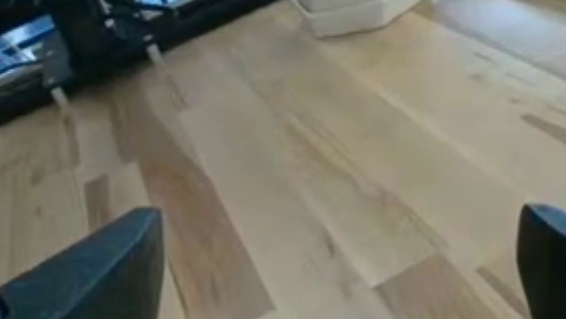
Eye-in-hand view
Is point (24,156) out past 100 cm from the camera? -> no
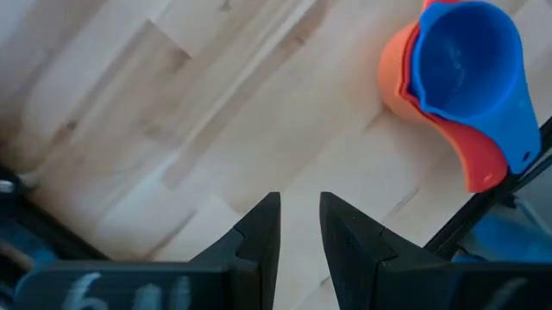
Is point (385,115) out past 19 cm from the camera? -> yes
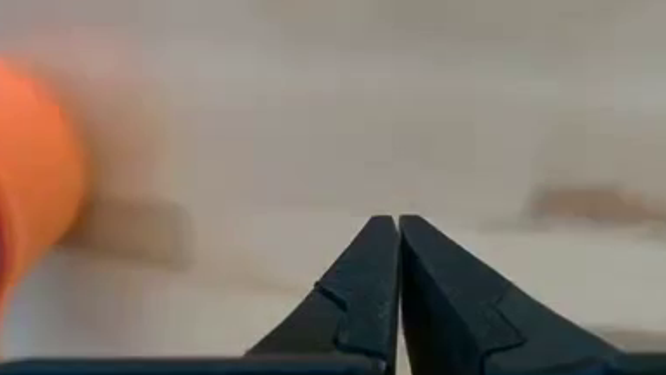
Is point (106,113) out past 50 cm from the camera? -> no
